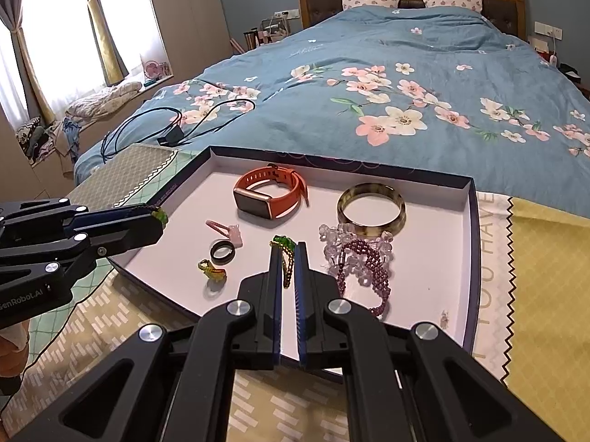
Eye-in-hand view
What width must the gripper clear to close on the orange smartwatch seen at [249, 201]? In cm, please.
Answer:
6.9cm
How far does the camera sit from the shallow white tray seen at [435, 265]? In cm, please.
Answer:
18.6cm
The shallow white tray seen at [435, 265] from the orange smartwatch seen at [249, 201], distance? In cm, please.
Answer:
16.8cm
